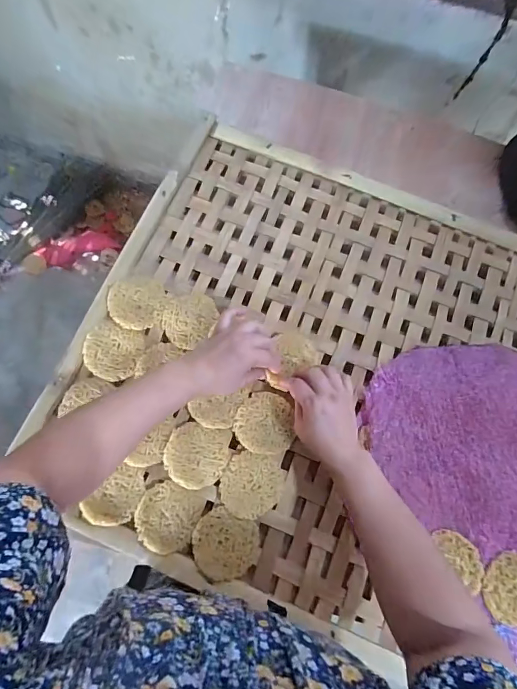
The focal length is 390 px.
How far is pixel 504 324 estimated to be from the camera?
22.45 inches

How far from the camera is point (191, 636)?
0.284m

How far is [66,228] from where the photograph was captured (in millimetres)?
1389

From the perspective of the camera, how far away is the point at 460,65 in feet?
2.640

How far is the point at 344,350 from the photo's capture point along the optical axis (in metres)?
0.550

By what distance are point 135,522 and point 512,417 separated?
0.502 metres

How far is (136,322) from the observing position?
1.744 ft

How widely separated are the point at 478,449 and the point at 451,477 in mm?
52

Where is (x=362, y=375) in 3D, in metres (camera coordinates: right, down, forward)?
(0.141, 0.043, 0.538)

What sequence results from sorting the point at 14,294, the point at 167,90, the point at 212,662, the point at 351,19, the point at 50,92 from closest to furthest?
the point at 212,662 < the point at 351,19 < the point at 167,90 < the point at 50,92 < the point at 14,294

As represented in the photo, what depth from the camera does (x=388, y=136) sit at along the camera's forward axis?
68.1 centimetres

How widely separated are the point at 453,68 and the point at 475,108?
11.4 centimetres

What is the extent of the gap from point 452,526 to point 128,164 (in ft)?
4.708

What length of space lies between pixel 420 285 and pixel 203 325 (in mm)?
322

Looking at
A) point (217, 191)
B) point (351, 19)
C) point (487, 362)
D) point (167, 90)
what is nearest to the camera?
point (487, 362)

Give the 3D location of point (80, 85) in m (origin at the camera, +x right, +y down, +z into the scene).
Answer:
(-0.505, -0.736, 1.119)

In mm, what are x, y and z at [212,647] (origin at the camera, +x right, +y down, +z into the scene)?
(-32, 216, 280)

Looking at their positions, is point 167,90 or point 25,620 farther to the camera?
point 167,90

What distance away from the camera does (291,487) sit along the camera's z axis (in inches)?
19.88

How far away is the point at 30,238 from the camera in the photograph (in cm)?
133.0

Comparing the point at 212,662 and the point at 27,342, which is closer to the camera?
the point at 212,662

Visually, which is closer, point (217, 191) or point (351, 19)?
point (217, 191)

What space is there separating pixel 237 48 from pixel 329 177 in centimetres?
51.6
